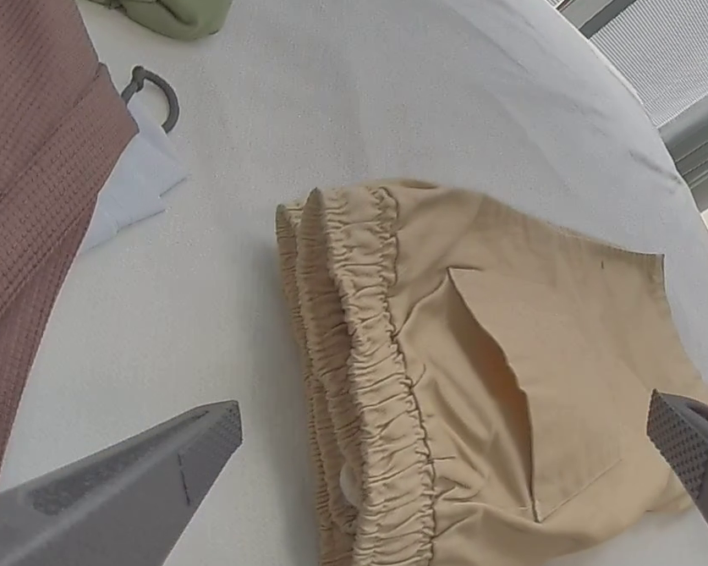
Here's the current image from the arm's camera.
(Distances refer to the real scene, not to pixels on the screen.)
How far would I have to move to get from the spot at pixel [601, 80] to the spot at pixel [394, 77] in a straight line? Answer: About 88.7 centimetres
Check which of the spot at pixel [47, 45] and the spot at pixel [544, 233] is farther from the camera. Answer: The spot at pixel [544, 233]
From where the camera sits, does the spot at pixel [465, 31] lie nearer than the spot at pixel [394, 77]? Answer: Nope
